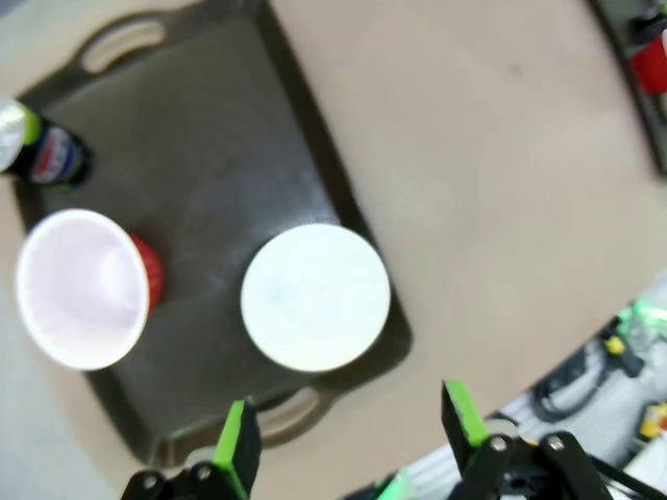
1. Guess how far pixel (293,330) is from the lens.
Approx. 29.1 centimetres.
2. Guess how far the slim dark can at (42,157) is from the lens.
Approx. 21.5 centimetres.
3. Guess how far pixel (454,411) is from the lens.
Approx. 11.2 centimetres.
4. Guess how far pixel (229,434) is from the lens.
Approx. 11.0 centimetres.
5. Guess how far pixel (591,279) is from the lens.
Approx. 40.0 centimetres.
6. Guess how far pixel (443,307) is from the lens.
Approx. 36.8 centimetres.
